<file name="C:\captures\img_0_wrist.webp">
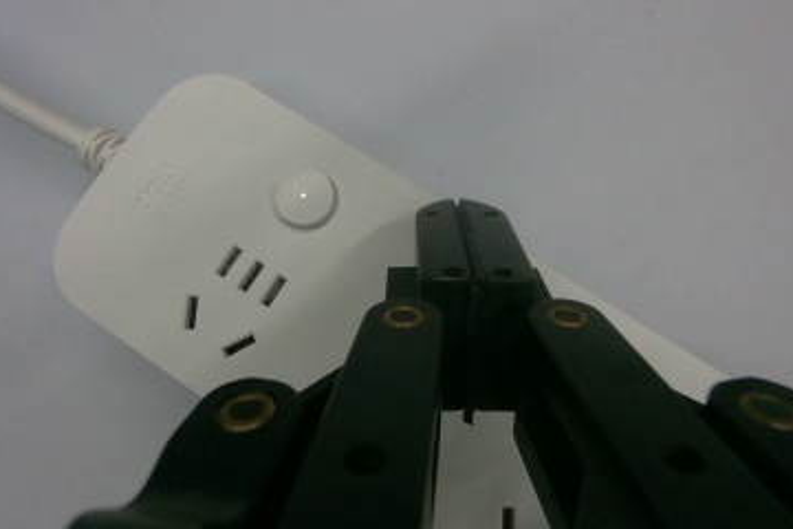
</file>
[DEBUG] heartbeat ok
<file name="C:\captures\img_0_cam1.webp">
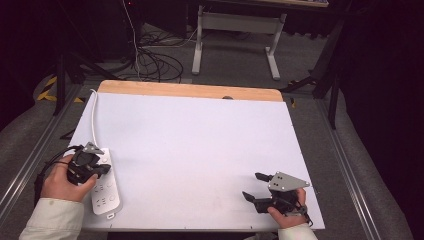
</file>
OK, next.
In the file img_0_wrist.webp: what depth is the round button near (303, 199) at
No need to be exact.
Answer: 113 millimeters
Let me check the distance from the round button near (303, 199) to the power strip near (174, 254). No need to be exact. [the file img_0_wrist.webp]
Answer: 33 millimeters
